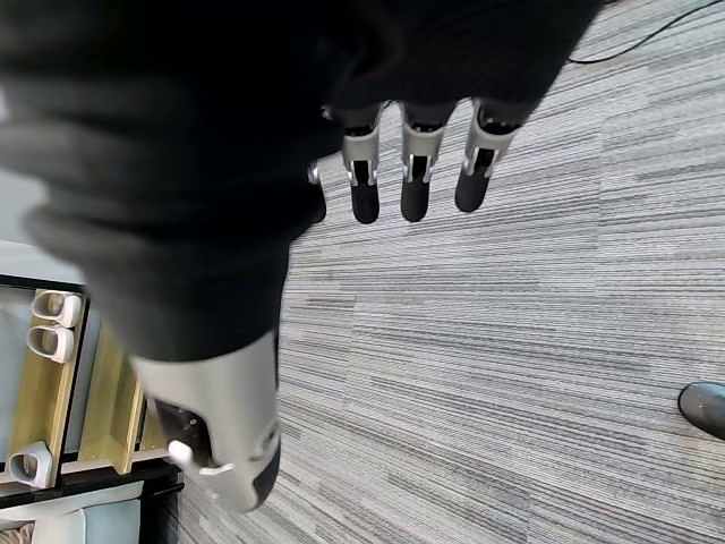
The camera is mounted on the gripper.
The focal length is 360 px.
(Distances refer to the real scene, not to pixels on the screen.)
[INFO] the spot at pixel 580,494 / the spot at pixel 255,272 distance: 64.6cm
[INFO] distance camera to the spot at pixel 632,393: 49.2cm
[INFO] straight-line distance the spot at pixel 599,81 to the spot at pixel 687,350: 42.6cm
[INFO] the spot at pixel 255,272 depth from viewpoint: 6.1cm
[INFO] the spot at pixel 399,252 observed depth: 78.4cm
[INFO] the spot at pixel 599,81 camera range: 56.4cm
